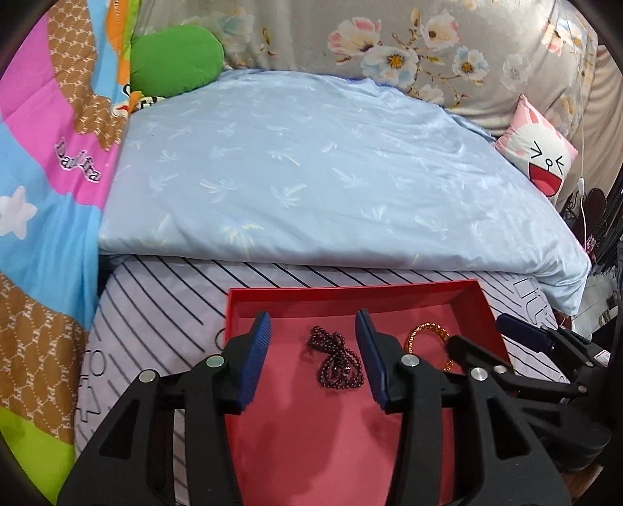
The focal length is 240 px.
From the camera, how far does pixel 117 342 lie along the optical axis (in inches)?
6.13

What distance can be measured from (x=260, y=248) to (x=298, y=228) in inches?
1.66

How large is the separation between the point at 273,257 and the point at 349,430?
0.535ft

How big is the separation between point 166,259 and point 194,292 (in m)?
0.055

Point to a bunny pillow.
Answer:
(541,155)

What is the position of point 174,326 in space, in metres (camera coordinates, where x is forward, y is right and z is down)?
(0.182, -0.123, 0.066)

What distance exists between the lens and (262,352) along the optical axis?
3.90 inches

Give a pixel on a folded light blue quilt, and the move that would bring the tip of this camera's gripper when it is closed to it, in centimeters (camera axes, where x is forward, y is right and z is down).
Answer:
(319, 182), offset (15.1, 1.0, -12.0)

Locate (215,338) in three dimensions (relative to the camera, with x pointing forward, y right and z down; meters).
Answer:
(0.184, -0.083, 0.073)

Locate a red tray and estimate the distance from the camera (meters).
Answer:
(350,293), 0.184 meters

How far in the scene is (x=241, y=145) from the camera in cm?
31.5

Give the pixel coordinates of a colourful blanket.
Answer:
(46, 187)

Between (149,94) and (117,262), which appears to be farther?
(149,94)

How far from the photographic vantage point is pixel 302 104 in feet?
1.582

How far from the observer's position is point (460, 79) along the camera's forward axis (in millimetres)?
624

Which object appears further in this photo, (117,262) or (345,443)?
(117,262)

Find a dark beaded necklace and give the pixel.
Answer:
[336,357]

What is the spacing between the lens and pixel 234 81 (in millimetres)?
569

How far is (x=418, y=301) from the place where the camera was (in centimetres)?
21.5

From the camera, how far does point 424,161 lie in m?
0.388

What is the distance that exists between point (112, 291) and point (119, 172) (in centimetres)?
17.6

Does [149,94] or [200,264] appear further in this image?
[149,94]
